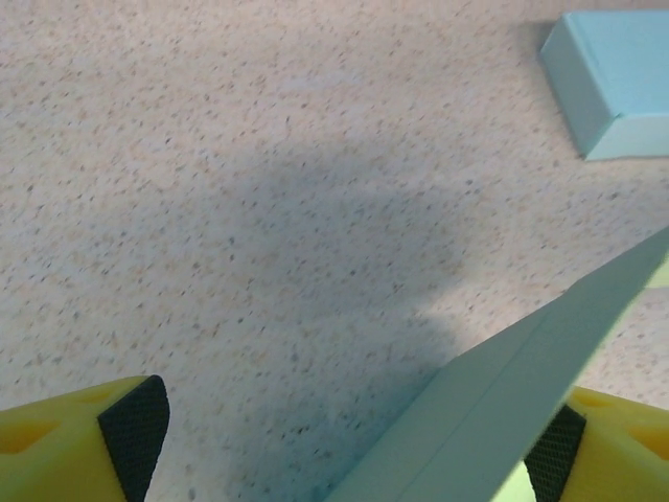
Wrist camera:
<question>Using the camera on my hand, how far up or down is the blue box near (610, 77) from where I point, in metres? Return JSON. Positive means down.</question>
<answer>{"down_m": -0.052}</answer>
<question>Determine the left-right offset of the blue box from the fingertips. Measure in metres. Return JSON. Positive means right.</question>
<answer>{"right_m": 0.188}</answer>
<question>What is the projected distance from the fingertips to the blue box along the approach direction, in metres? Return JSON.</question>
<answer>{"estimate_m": 0.242}</answer>
